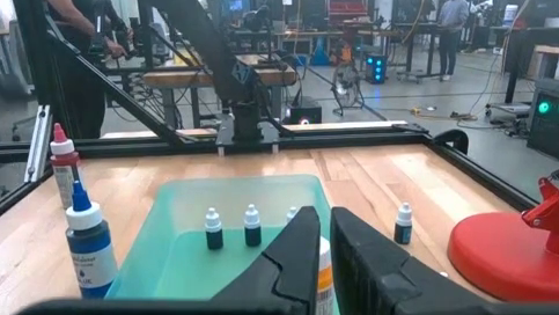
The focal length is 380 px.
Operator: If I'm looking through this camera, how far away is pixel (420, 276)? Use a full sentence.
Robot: Seen from the camera, pixel (420, 276) lies at a depth of 0.067 metres.
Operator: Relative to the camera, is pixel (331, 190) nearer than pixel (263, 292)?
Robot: Nope.
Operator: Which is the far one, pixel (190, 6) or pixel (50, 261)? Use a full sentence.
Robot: Comparing pixel (190, 6) with pixel (50, 261), the object at greater depth is pixel (190, 6).
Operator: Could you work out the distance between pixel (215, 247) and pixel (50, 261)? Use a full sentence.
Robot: In the real scene, pixel (215, 247) and pixel (50, 261) are separated by 0.183 metres, point to point.
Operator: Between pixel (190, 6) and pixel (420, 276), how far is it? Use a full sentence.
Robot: The distance from pixel (420, 276) to pixel (190, 6) is 0.549 metres.
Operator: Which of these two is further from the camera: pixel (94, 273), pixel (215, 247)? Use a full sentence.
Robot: When pixel (94, 273) and pixel (215, 247) are compared by camera distance, the farther is pixel (215, 247).
